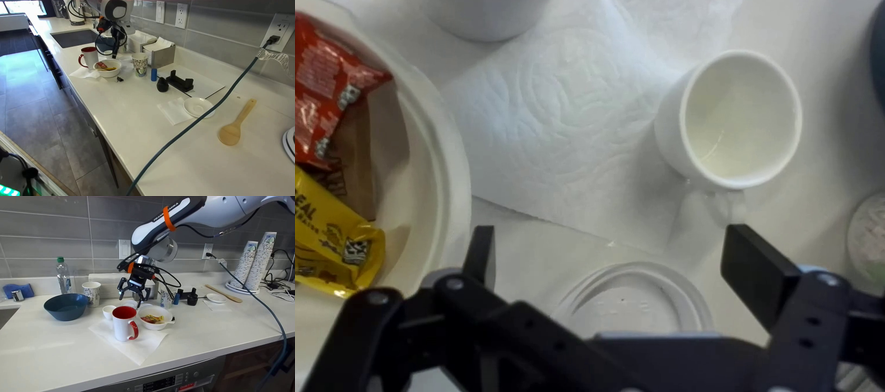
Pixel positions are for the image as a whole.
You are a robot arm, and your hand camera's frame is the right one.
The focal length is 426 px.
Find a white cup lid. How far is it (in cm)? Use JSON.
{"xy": [637, 298], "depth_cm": 22.9}
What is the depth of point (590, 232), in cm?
22.4
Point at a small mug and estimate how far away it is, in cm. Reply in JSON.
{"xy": [738, 120], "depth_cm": 21.9}
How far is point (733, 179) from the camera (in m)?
0.194
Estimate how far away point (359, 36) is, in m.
0.151
